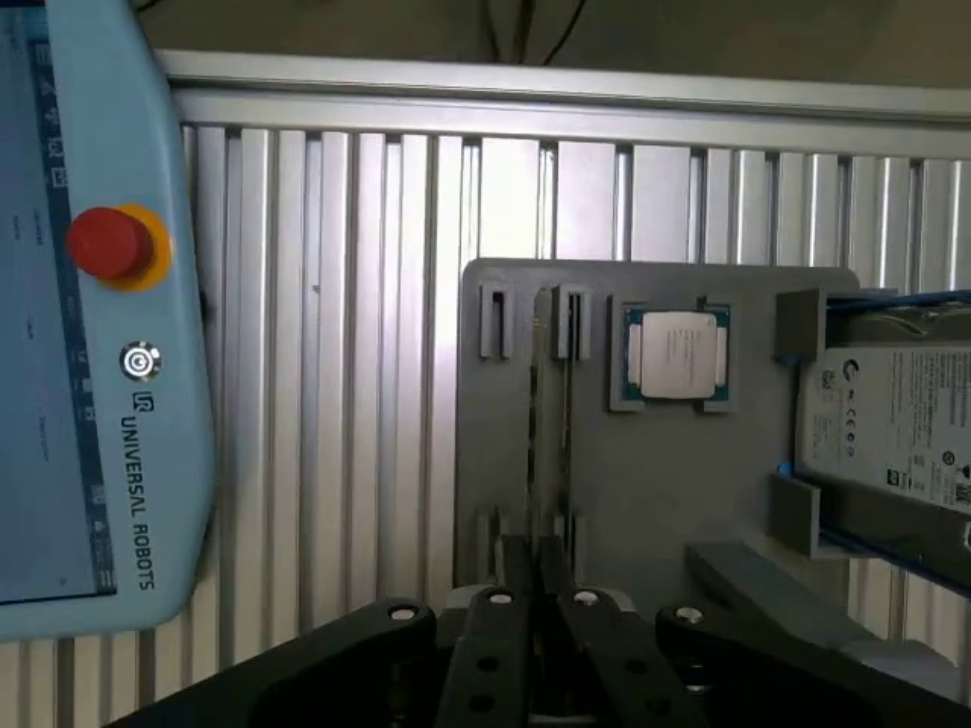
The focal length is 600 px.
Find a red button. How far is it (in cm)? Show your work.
Position in the image: (109, 243)
Edge pixels: (109, 208), (109, 279)
Size in pixels = 279 - 208 = 71 px
Real size ≈ 2.8 cm
Depth = focal length × real size / size in pixels = 600 × 2.8 / 71 = 23.7 cm
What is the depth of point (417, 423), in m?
0.308
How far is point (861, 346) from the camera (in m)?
0.256
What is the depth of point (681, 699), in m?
0.075
